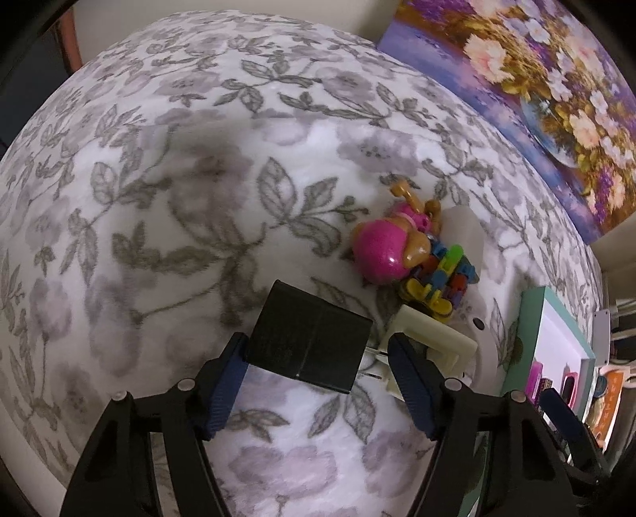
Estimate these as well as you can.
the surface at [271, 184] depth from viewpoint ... 15.2cm
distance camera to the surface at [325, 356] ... 10.1cm
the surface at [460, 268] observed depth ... 12.8cm
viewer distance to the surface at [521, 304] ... 17.8cm
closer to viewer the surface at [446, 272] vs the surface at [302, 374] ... the surface at [302, 374]
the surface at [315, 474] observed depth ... 11.3cm
